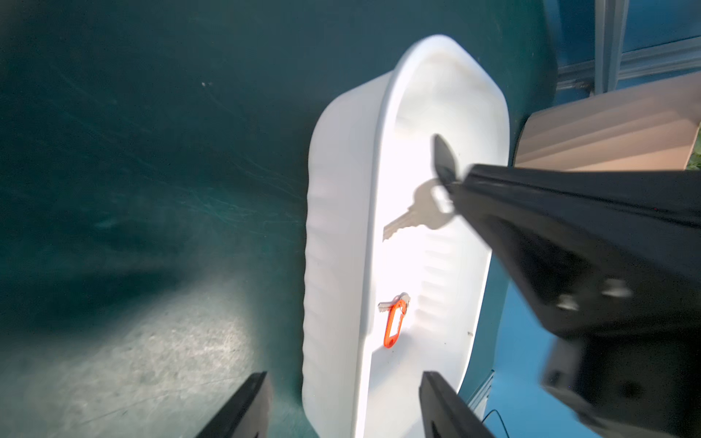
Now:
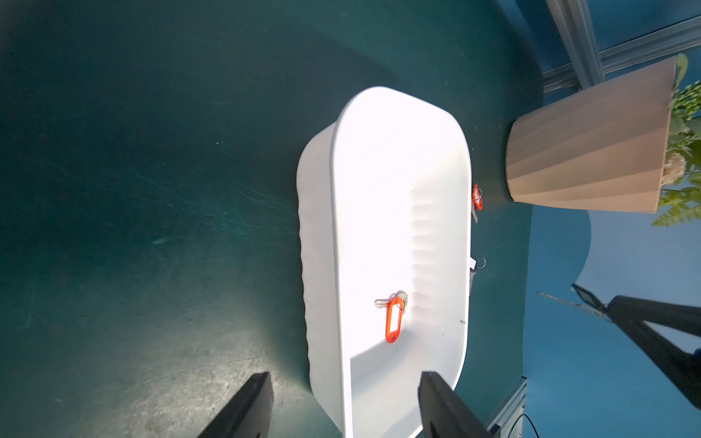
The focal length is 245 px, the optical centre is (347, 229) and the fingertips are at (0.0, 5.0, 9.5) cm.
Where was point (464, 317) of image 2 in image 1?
[472, 328]
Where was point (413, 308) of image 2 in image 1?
[416, 313]
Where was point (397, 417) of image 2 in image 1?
[392, 431]
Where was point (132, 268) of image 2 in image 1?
[60, 264]
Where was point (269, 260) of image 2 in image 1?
[264, 255]
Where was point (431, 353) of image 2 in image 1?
[430, 362]
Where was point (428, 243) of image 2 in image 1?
[444, 244]
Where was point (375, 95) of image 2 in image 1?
[440, 45]
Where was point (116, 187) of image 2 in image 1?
[26, 131]
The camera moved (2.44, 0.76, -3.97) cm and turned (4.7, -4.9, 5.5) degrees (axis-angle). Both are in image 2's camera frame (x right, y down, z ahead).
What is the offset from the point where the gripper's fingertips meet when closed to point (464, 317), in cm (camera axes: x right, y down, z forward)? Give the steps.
Match in image 1: (472, 328)
Lens distortion: small
Corrected for the turn = (472, 328) rotated by (-4.7, 4.9, -5.5) degrees = (516, 343)
Disparity in x = 516 − 464 = 52 px
Pixels from centre = 516 − 347 = 169 px
Depth = (focal length × move right − pixels from centre × move ahead) ÷ disparity = (245 × 2.44 − 169 × (-3.97)) ÷ 52 = (597.8 − (-670.93)) ÷ 52 = 1268.73 ÷ 52 = 24.4 cm
Right of the camera ≈ 11.7 cm
Down from the camera ≈ 8.1 cm
From the fingertips = (right, down, depth) − fingertips = (11.7, 8.1, 24.4) − (0.0, 5.0, 9.5) = (11.7, 3.1, 14.9) cm
Would the fingertips close on that exact spot? no
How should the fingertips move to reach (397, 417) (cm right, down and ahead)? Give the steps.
Match in image 1: (392, 431)
Lens distortion: small
Corrected for the turn = (392, 431) rotated by (-4.7, 4.9, -5.5) degrees = (441, 466)
Disparity in y = 466 − 417 = 49 px
Pixels from centre = 466 − 229 = 237 px
Depth = (focal length × move down − pixels from centre × move ahead) ÷ disparity = (245 × 0.76 − 237 × (-3.97)) ÷ 49 = (186.2 − (-940.89)) ÷ 49 = 1127.09 ÷ 49 = 23.0 cm
Right of the camera ≈ 4.8 cm
Down from the camera ≈ 16.4 cm
From the fingertips = (right, down, depth) − fingertips = (4.8, 16.4, 23.0) − (0.0, 5.0, 9.5) = (4.8, 11.4, 13.5) cm
Would the fingertips close on that exact spot? no
